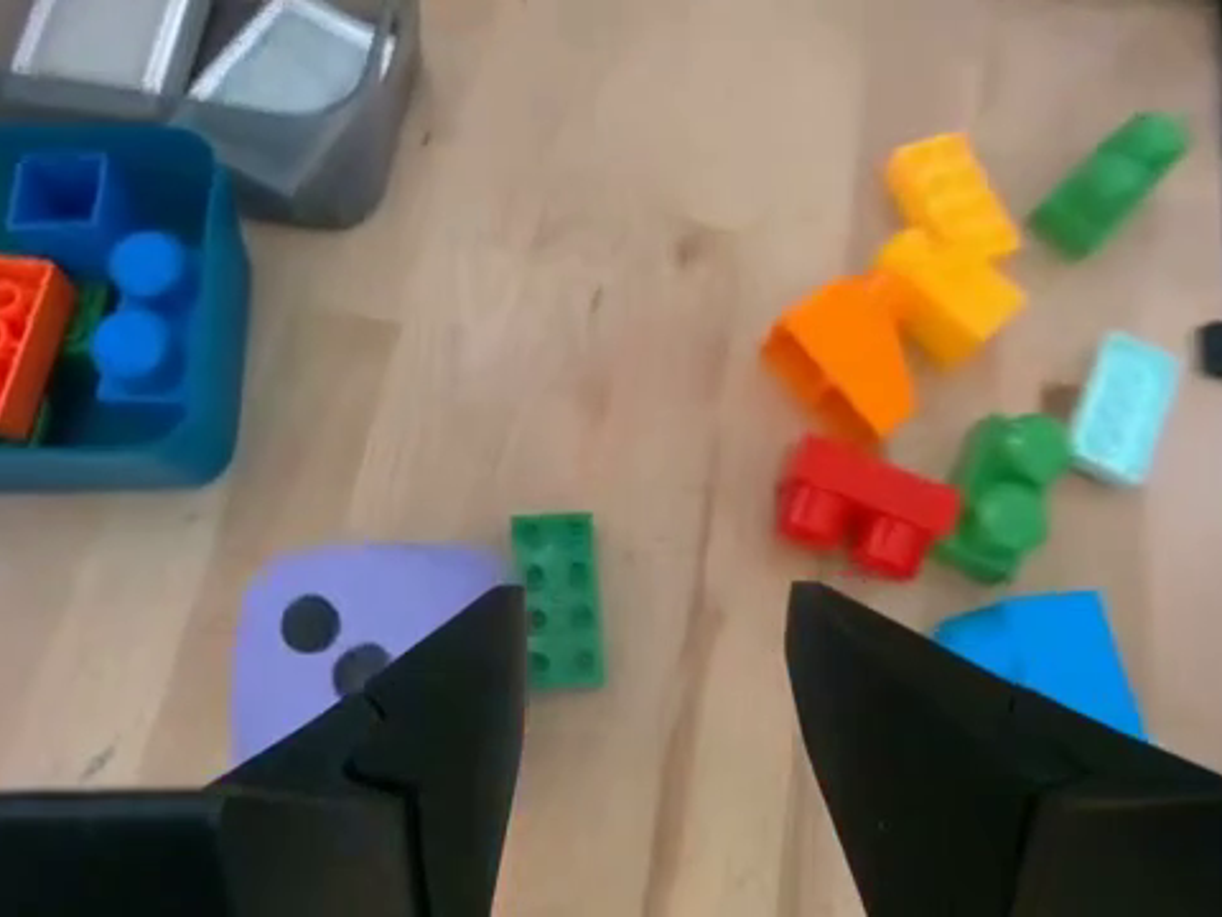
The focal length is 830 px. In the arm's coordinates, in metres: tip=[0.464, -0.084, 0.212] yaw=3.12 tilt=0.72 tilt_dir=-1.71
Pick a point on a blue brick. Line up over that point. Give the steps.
Blue brick: pixel (1118, 419)
Going straight down, the gripper lands at: (547, 718)
Offset right in the picture ≈ 0.238 m
Offset up in the picture ≈ 0.119 m
Picture right, in the arm's axes = (cos(yaw), sin(yaw)) = (cos(3.12), sin(3.12)) = (-1.000, 0.022)
Picture up, in the arm's axes = (-sin(yaw), cos(yaw)) = (-0.022, -1.000)
Move = offset right × picture right + offset up × picture up = 0.238 × (-1.000, 0.022) + 0.119 × (-0.022, -1.000) = (-0.241, -0.114) m
Goal = tip + move = (0.464, -0.084) + (-0.241, -0.114) = (0.223, -0.198) m
Length of the move = √((-0.241)² + (-0.114)²) = 0.267 m
Lined up to begin with (within 0.02 m)? 0.267 ≥ 0.02, so no
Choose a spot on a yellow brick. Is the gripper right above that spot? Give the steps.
Yellow brick: pixel (938, 182)
Going straight down, the gripper lands at: (547, 718)
Offset right in the picture ≈ 0.170 m
Offset up in the picture ≈ 0.226 m
Picture right, in the arm's axes = (cos(yaw), sin(yaw)) = (cos(3.12), sin(3.12)) = (-1.000, 0.022)
Picture up, in the arm's axes = (-sin(yaw), cos(yaw)) = (-0.022, -1.000)
Move = offset right × picture right + offset up × picture up = 0.170 × (-1.000, 0.022) + 0.226 × (-0.022, -1.000) = (-0.175, -0.222) m
Goal = tip + move = (0.464, -0.084) + (-0.175, -0.222) = (0.289, -0.306) m
Length of the move = √((-0.175)² + (-0.222)²) = 0.283 m
Lined up (within 0.02 m)? 0.283 ≥ 0.02, so no
